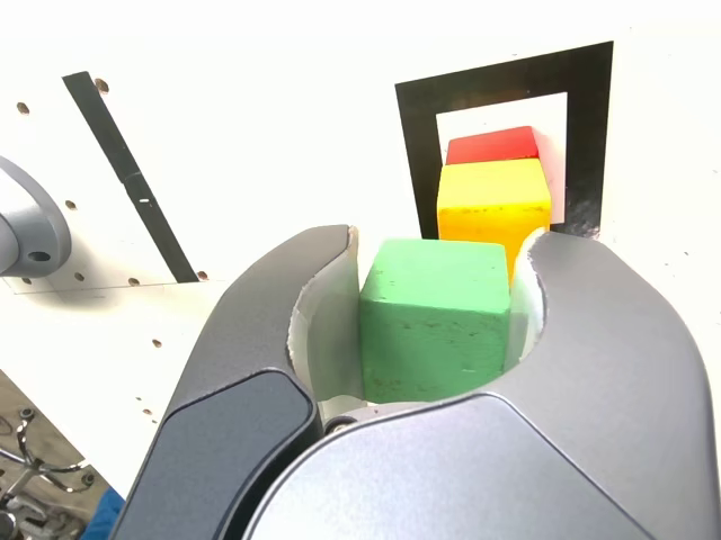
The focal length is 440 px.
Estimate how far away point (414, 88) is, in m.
0.218
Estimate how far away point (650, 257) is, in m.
0.242
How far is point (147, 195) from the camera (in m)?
0.291
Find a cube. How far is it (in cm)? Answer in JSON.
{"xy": [491, 201], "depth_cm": 16.0}
